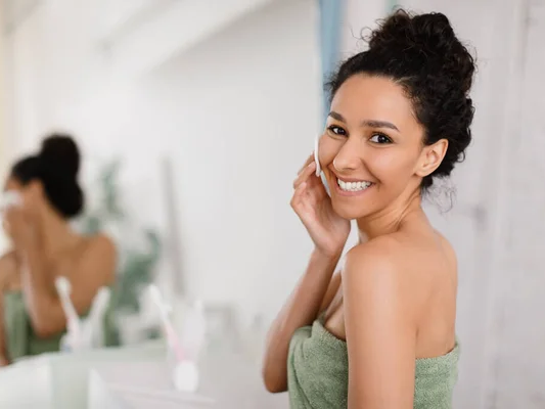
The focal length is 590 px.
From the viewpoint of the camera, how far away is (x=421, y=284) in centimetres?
62

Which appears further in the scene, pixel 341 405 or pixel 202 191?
pixel 202 191

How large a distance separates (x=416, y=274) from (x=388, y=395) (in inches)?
4.9

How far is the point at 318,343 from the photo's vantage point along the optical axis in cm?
71

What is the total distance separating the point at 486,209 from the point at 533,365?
0.27m

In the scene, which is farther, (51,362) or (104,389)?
(51,362)

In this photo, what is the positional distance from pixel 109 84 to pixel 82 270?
0.66 meters

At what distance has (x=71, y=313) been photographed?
1388 mm

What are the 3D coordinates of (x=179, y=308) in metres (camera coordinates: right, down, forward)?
(-0.23, 0.26, 1.50)

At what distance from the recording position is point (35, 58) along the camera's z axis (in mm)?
2084

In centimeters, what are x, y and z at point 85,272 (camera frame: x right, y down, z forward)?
(-55, 20, 174)

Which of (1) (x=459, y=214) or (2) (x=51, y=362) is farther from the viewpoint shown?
(2) (x=51, y=362)

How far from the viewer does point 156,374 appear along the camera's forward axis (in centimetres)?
113

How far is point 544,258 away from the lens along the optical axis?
93 centimetres

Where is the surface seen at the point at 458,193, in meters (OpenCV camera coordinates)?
(0.32, -0.02, 1.02)

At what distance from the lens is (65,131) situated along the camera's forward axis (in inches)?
82.1

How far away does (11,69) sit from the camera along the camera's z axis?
6.64ft

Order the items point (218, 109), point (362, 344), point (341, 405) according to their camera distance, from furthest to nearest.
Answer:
point (218, 109) > point (341, 405) > point (362, 344)

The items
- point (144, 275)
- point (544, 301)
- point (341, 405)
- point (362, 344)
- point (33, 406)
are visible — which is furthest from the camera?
point (144, 275)

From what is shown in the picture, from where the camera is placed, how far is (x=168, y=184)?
1.89 metres

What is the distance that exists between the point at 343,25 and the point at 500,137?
345 mm

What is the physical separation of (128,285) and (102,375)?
0.88 m

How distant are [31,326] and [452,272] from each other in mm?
1377
